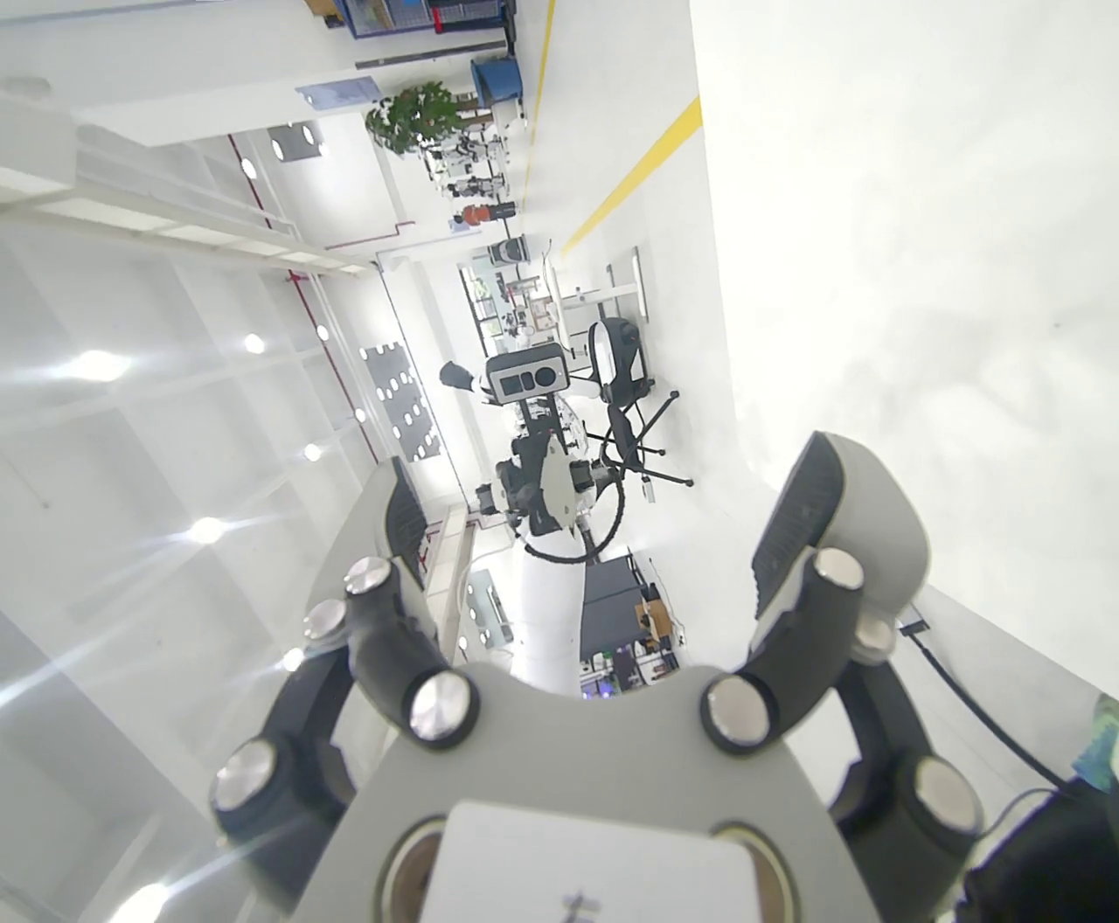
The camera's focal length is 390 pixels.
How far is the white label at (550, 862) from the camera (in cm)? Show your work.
Actual size ≈ 3.5 cm
Opposite edges: (436, 862), (752, 862)
Apparent size = 752 − 436 = 316 px
Depth = focal length × actual size ÷ apparent size = 390 × 3.5 ÷ 316 = 4.3 cm
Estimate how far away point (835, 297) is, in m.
0.307
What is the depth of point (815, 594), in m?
0.068
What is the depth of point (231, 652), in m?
3.681
